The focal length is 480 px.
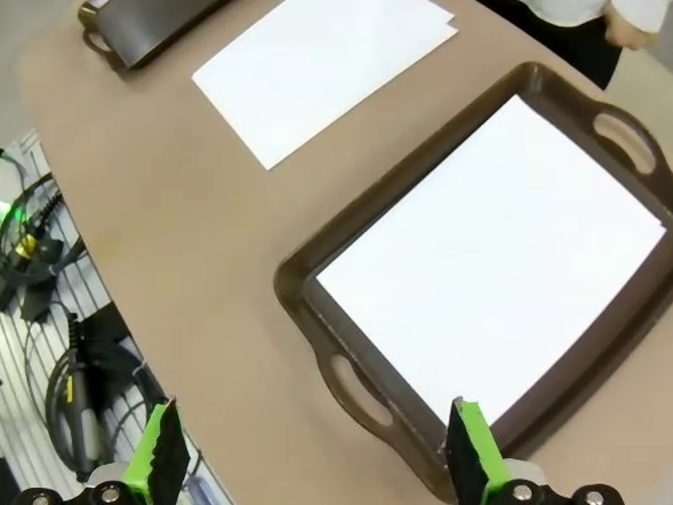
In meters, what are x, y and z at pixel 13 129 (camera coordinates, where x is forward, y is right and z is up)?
(1.983, -1.611, 0.633)

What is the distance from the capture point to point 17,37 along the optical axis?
231.0 centimetres

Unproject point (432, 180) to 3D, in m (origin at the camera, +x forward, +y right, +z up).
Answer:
(0.493, 0.100, 0.075)

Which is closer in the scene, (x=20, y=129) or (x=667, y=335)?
(x=667, y=335)

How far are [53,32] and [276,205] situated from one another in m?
0.664

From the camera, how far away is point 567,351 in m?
0.410

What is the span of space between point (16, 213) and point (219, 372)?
0.624 m

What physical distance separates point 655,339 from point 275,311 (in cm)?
38.6

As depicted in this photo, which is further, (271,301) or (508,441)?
(271,301)

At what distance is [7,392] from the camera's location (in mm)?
689

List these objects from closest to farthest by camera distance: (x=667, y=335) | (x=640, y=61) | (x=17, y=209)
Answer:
(x=667, y=335) < (x=17, y=209) < (x=640, y=61)

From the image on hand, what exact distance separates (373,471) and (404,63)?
1.502 ft

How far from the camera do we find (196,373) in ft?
1.577

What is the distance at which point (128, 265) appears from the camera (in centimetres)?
54.3

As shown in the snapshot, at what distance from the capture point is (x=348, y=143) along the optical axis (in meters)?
0.533

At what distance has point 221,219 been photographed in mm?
535

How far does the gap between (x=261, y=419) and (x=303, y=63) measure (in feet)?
1.413

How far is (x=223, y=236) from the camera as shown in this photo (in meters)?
0.527

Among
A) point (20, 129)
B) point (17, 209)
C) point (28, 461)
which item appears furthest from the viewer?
point (20, 129)

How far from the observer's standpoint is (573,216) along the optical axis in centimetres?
45.0

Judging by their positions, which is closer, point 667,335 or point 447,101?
point 667,335

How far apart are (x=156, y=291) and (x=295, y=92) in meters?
0.292

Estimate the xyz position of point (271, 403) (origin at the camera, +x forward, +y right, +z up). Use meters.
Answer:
(0.456, -0.064, -0.148)
